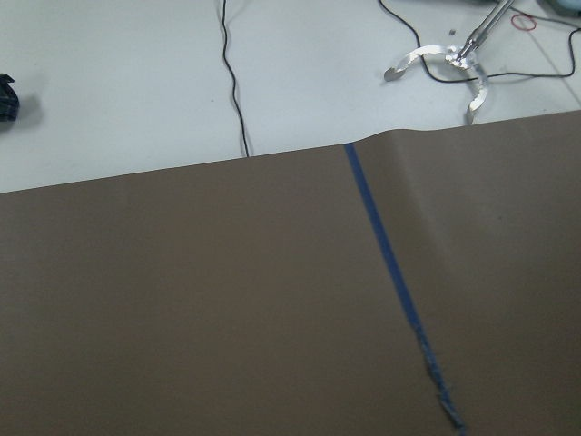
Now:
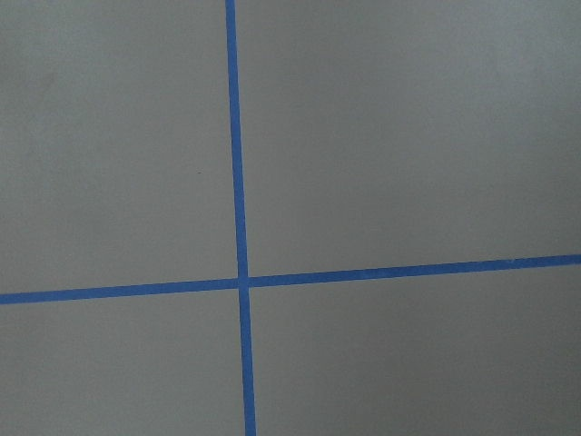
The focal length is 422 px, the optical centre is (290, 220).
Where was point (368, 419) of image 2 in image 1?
out of view
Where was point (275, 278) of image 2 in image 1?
out of view
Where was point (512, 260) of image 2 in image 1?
out of view
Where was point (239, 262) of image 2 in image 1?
out of view
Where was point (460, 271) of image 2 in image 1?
out of view
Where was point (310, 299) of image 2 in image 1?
out of view
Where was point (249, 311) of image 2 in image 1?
out of view
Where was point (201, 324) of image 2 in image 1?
out of view
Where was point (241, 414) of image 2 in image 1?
out of view
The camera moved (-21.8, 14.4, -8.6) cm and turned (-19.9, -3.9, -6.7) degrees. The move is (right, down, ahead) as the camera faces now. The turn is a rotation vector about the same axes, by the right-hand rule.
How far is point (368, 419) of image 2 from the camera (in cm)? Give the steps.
In image 1: out of view, so can't triangulate
Depth ≈ 39.5 cm
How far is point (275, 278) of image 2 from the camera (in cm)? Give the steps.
In image 1: out of view, so can't triangulate
Depth ≈ 41.3 cm
